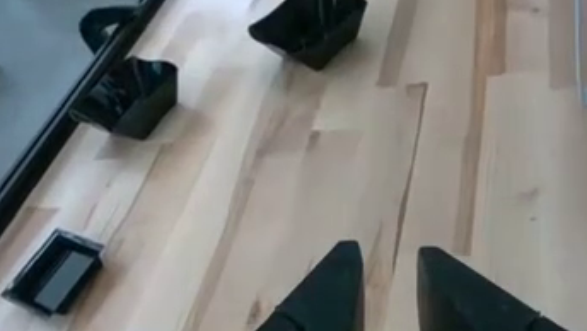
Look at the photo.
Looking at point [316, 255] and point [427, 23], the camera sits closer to point [316, 255].
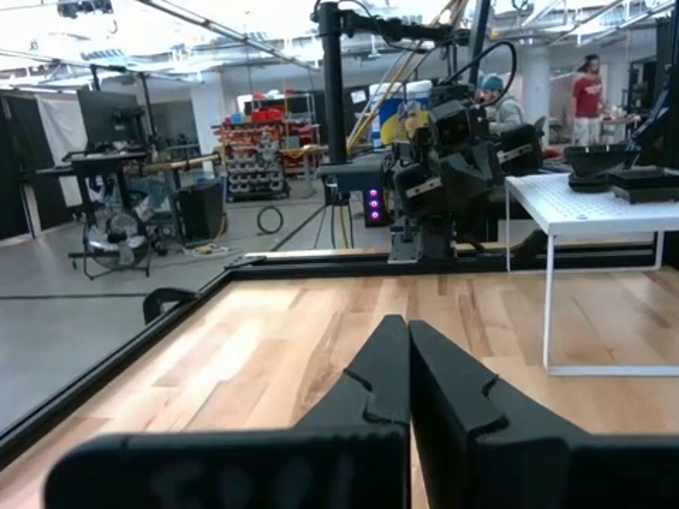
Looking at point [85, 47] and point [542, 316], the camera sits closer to point [542, 316].
